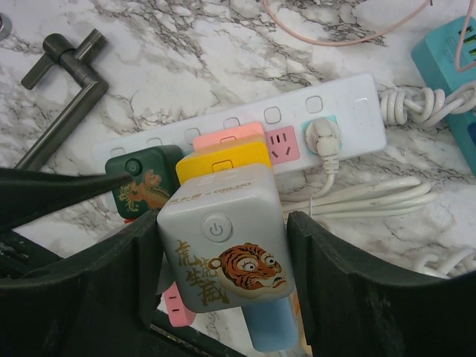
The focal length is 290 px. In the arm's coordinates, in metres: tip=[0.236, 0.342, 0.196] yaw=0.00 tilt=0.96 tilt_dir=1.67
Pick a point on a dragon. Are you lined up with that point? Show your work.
Dragon: pixel (142, 183)
Where the gripper would land if lowered straight down: (228, 218)
Gap right in the image ≈ -0.093 m
Gap up in the image ≈ 0.027 m
Image right, in the arm's axes = (cos(yaw), sin(yaw)) = (cos(0.00), sin(0.00)) = (1.000, 0.000)
Image up, in the arm's axes = (-sin(yaw), cos(yaw)) = (0.000, 1.000)
Move = gap right × image right + gap up × image up = -0.093 × (1.000, 0.000) + 0.027 × (0.000, 1.000) = (-0.093, 0.027) m
Target = tip + move = (0.236, 0.342) + (-0.093, 0.027) = (0.143, 0.369) m
Length of the move = √((-0.093)² + 0.027²) = 0.097 m
Lined up (within 0.02 m)? 0.097 ≥ 0.02, so no
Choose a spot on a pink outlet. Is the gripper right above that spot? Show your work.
Pink outlet: pixel (283, 144)
Where the gripper would land if lowered straight down: (228, 218)
Gap right in the image ≈ 0.029 m
Gap up in the image ≈ 0.067 m
Image right, in the arm's axes = (cos(yaw), sin(yaw)) = (cos(0.00), sin(0.00)) = (1.000, 0.000)
Image up, in the arm's axes = (-sin(yaw), cos(yaw)) = (0.000, 1.000)
Move = gap right × image right + gap up × image up = 0.029 × (1.000, 0.000) + 0.067 × (0.000, 1.000) = (0.029, 0.067) m
Target = tip + move = (0.236, 0.342) + (0.029, 0.067) = (0.265, 0.409) m
Length of the move = √(0.029² + 0.067²) = 0.073 m
Lined up (within 0.02 m)? 0.073 ≥ 0.02, so no
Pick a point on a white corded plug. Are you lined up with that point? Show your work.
White corded plug: pixel (326, 135)
Where the gripper would land if lowered straight down: (228, 218)
Gap right in the image ≈ 0.067 m
Gap up in the image ≈ 0.068 m
Image right, in the arm's axes = (cos(yaw), sin(yaw)) = (cos(0.00), sin(0.00)) = (1.000, 0.000)
Image up, in the arm's axes = (-sin(yaw), cos(yaw)) = (0.000, 1.000)
Move = gap right × image right + gap up × image up = 0.067 × (1.000, 0.000) + 0.068 × (0.000, 1.000) = (0.067, 0.068) m
Target = tip + move = (0.236, 0.342) + (0.067, 0.068) = (0.303, 0.410) m
Length of the move = √(0.067² + 0.068²) = 0.095 m
Lined up (within 0.02 m)? 0.095 ≥ 0.02, so no
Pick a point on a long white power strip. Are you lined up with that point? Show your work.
Long white power strip: pixel (349, 105)
Where the gripper would land if lowered straight down: (228, 218)
Gap right in the image ≈ 0.094 m
Gap up in the image ≈ 0.102 m
Image right, in the arm's axes = (cos(yaw), sin(yaw)) = (cos(0.00), sin(0.00)) = (1.000, 0.000)
Image up, in the arm's axes = (-sin(yaw), cos(yaw)) = (0.000, 1.000)
Move = gap right × image right + gap up × image up = 0.094 × (1.000, 0.000) + 0.102 × (0.000, 1.000) = (0.094, 0.102) m
Target = tip + move = (0.236, 0.342) + (0.094, 0.102) = (0.330, 0.444) m
Length of the move = √(0.094² + 0.102²) = 0.139 m
Lined up (within 0.02 m)? 0.139 ≥ 0.02, so no
